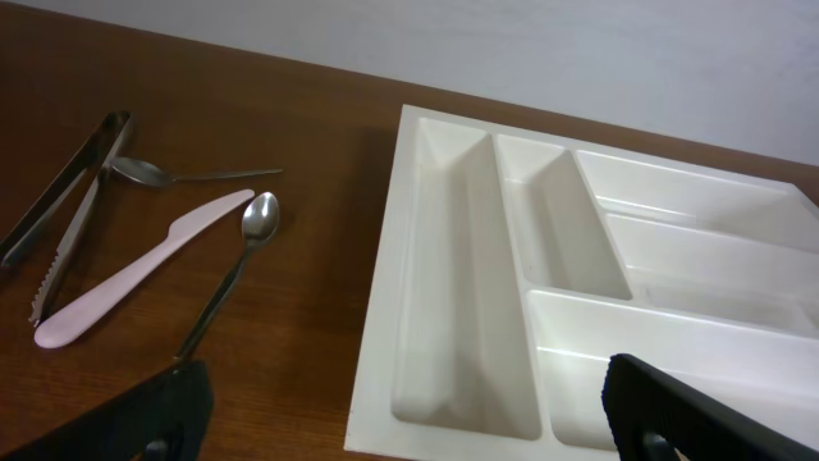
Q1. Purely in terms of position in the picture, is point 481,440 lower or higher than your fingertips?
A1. Lower

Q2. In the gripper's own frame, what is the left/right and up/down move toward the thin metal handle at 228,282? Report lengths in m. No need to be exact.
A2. Left: 0.12 m and down: 0.08 m

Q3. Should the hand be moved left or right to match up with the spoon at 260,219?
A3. Left

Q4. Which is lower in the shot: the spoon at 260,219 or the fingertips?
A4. The fingertips

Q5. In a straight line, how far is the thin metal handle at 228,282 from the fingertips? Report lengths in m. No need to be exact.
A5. ~0.22 m

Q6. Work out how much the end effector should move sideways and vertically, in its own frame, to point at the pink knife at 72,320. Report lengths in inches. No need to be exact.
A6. Left: 7 in and down: 3 in

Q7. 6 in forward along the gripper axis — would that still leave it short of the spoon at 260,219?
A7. Yes

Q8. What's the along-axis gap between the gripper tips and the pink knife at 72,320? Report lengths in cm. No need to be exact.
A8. ~11 cm

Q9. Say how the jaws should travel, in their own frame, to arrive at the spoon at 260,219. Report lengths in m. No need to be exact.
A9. Left: 0.11 m, down: 0.06 m and forward: 0.21 m

